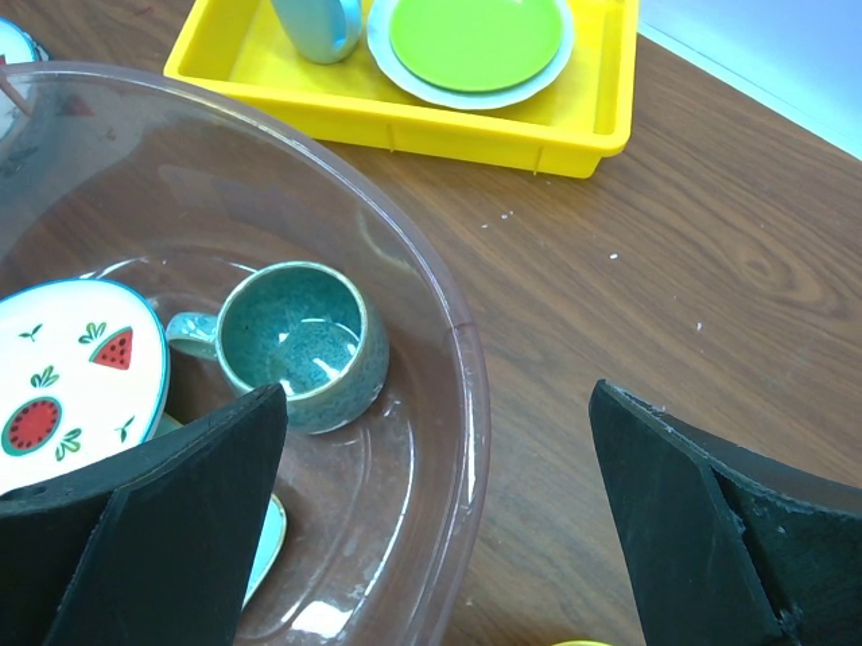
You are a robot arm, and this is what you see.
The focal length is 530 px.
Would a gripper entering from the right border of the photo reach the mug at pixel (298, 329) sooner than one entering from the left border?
no
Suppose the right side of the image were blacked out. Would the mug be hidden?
no
